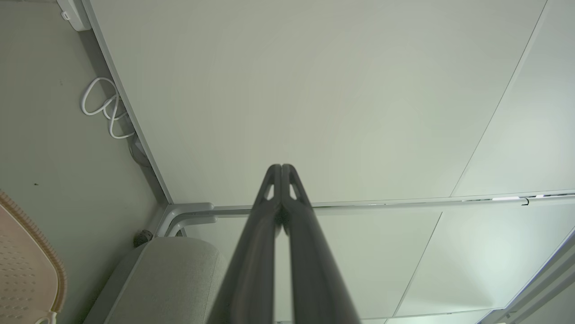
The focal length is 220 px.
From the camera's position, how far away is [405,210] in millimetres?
927

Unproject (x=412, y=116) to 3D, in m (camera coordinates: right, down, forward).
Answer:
(0.409, -0.126, 0.713)

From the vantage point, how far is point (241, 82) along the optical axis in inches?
25.26

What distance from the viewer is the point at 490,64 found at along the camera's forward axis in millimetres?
621

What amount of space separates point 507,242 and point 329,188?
1023 mm

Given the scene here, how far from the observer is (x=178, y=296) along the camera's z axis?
0.53 meters

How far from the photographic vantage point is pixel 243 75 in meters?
0.63

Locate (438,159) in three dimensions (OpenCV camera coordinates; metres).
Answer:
(0.566, 0.018, 0.813)

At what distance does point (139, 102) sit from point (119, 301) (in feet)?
1.78

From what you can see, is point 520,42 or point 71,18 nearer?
point 71,18

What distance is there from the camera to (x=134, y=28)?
554mm

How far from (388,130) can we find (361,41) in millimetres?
305

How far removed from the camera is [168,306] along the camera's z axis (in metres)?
0.51

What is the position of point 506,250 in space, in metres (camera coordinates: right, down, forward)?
(1.163, 0.509, 1.103)

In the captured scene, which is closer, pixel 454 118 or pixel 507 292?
pixel 454 118

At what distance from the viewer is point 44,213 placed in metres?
0.47

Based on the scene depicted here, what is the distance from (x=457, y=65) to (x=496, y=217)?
777mm

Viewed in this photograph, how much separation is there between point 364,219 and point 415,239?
0.31 m

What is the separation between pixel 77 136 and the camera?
563mm

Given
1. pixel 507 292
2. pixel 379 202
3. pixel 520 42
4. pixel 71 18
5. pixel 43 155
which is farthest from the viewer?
pixel 507 292

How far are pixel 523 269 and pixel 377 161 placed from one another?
4.377 feet

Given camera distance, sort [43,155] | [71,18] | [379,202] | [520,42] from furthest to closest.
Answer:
[379,202] > [520,42] > [71,18] > [43,155]
